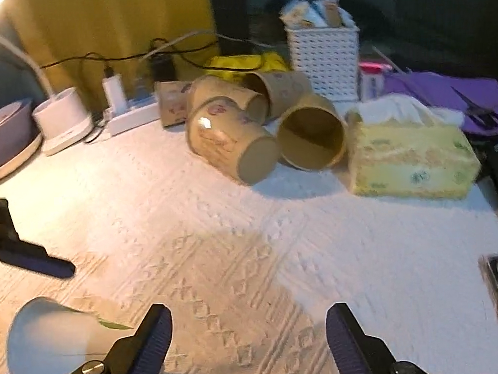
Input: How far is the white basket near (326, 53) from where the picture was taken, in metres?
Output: The camera is 0.374 m from the white basket near (326, 53).
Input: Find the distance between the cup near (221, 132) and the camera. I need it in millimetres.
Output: Approximately 283 mm.
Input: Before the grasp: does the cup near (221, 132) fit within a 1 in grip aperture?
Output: No
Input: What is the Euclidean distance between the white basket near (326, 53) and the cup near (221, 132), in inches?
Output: I'd say 8.9 in.
